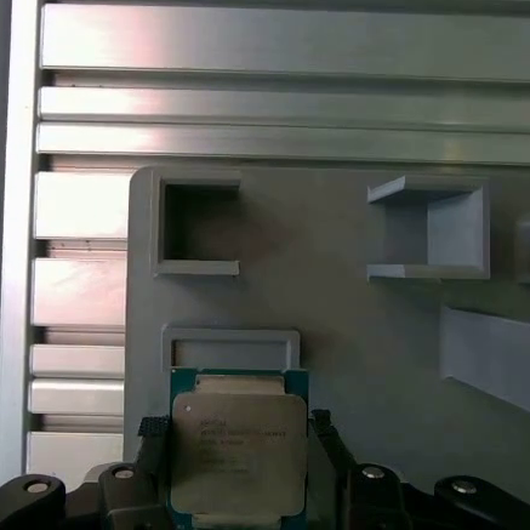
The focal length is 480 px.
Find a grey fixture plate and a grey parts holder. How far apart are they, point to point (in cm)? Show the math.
Grey fixture plate: at (303, 233), depth ≈ 21.7 cm
Grey parts holder: at (436, 215), depth ≈ 21.0 cm
Gap in the image plane ≈ 5.7 cm
Depth gap = 21.7 - 21.0 = 0.7 cm
Total distance = √(gap in the image plane² + depth gap²) = √(5.7² + 0.7²) = 5.7 cm
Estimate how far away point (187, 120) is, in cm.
22.6
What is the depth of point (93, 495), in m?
0.110
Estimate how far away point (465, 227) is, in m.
0.188
